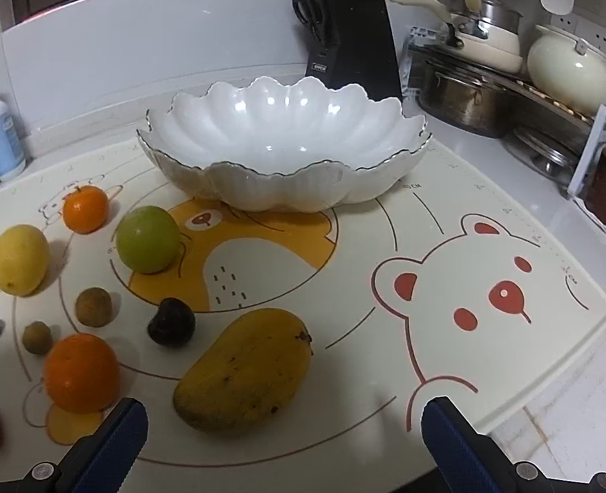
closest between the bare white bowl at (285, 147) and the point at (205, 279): The point at (205, 279).
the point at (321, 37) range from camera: 463 millimeters.
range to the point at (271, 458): 138 millimeters.
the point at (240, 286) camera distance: 223 millimeters.
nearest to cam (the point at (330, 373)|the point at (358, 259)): The point at (330, 373).
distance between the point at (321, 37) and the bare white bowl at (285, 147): 248 millimeters.
